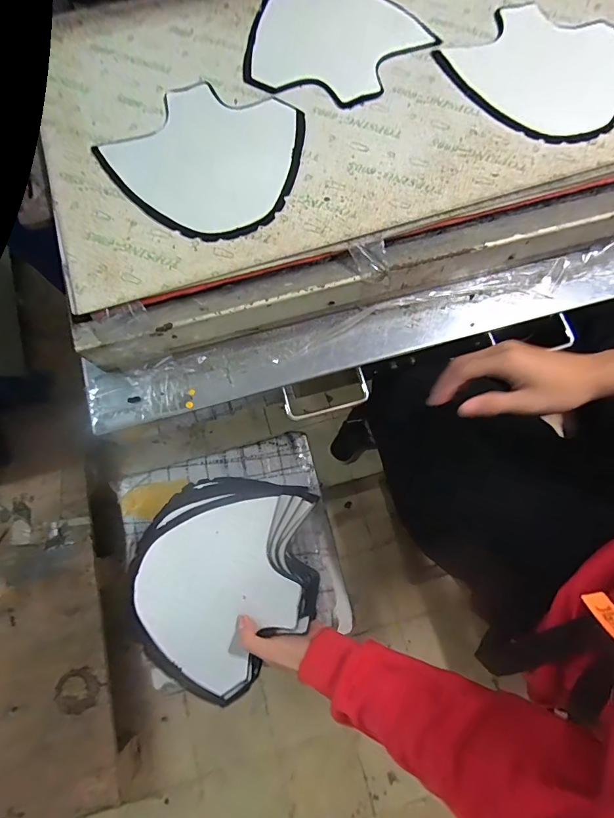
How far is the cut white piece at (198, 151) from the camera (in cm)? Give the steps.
Opposite edges: (91, 149), (302, 147)
Real size ≈ 23.2 cm
Size in the image = √((302 − 91)² + (149 − 147)²) = 211 px
Focal length ≈ 410 px
Distance = focal length × real size / size in the image = 410 × 23.2 / 211 = 45.1 cm
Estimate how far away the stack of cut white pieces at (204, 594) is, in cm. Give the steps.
Opposite edges: (224, 477), (224, 706)
Real size ≈ 26.9 cm
Size in the image = 706 − 477 = 229 px
Distance = focal length × real size / size in the image = 410 × 26.9 / 229 = 48.2 cm
